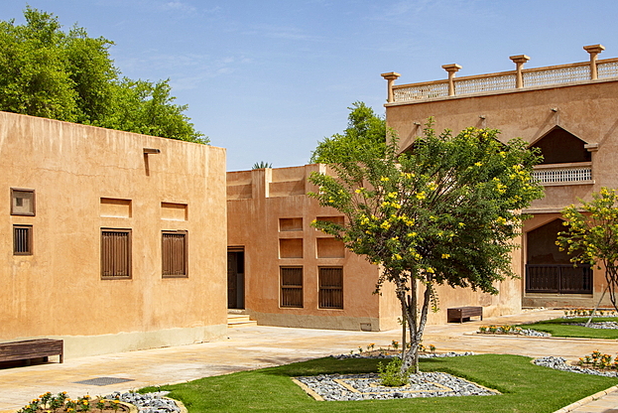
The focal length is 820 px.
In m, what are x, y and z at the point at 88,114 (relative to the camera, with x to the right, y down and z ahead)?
(-10.68, -4.45, 40.69)

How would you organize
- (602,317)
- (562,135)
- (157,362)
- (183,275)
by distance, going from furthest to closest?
(562,135)
(602,317)
(183,275)
(157,362)

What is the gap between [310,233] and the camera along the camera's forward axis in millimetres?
26137

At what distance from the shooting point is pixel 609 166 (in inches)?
1319

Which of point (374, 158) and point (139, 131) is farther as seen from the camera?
point (139, 131)

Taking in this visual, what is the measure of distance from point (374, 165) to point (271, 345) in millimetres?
8559

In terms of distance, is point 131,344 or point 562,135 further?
point 562,135

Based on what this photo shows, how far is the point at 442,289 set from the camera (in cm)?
2787

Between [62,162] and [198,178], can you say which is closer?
[62,162]

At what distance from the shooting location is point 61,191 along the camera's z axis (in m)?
18.8

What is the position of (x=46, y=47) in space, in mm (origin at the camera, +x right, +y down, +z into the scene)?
(-12217, -7400, 39140)

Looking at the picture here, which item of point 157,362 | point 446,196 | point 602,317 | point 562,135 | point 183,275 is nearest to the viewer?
point 446,196

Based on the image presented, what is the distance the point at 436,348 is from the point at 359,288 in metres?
6.02

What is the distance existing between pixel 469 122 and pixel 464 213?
24248 mm

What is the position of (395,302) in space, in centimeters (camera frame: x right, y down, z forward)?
(271, 301, 2568)

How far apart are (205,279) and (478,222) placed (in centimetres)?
1085

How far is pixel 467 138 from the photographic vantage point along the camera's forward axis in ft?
47.2

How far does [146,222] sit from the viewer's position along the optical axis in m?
20.9

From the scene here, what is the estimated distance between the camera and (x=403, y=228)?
13.6 metres

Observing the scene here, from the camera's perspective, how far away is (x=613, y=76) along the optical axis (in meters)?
33.3

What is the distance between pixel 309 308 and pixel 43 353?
415 inches

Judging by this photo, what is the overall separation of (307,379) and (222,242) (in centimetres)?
919

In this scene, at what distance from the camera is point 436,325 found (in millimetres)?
26811
